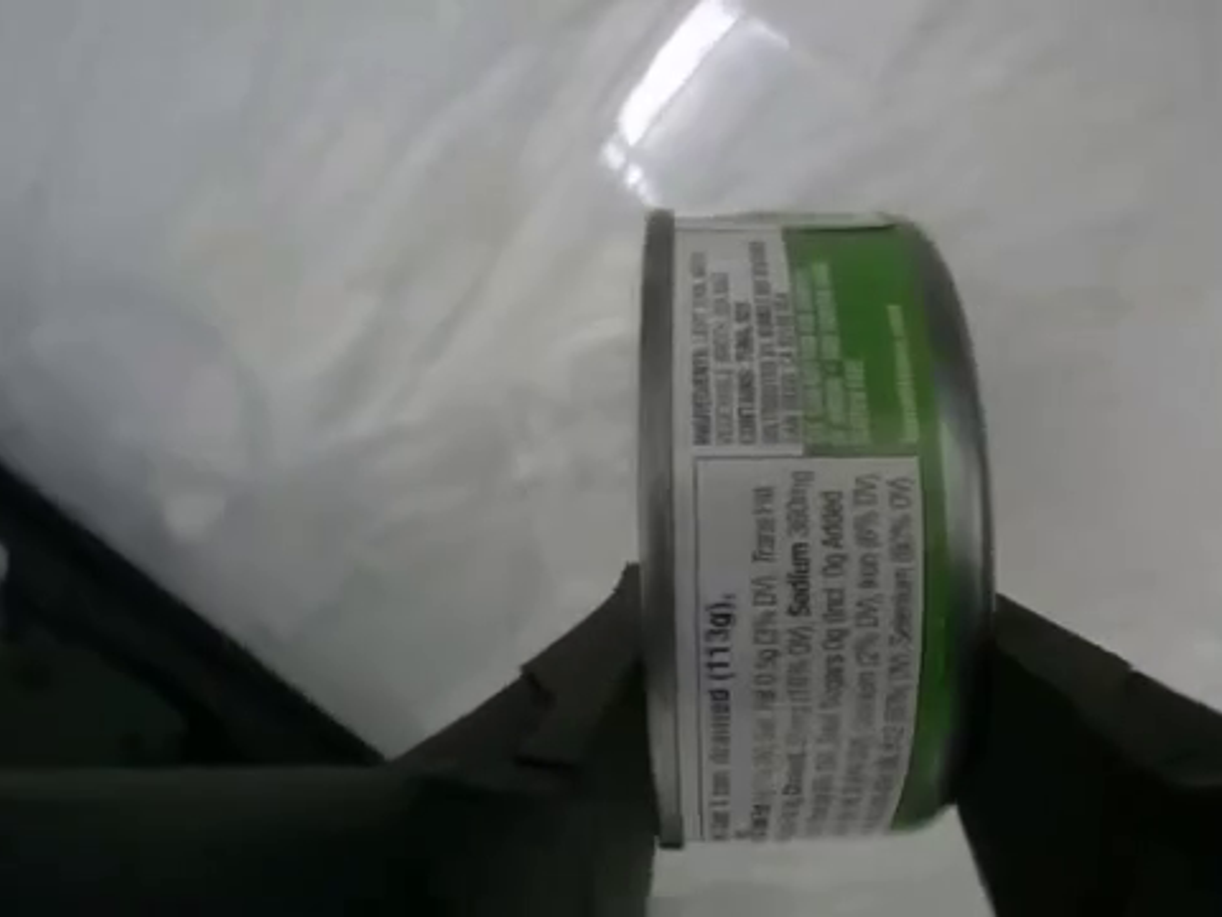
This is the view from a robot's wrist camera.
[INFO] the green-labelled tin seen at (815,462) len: 0.07 m.
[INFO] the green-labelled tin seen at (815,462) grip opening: 0.03 m.
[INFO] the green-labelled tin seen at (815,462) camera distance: 0.08 m.
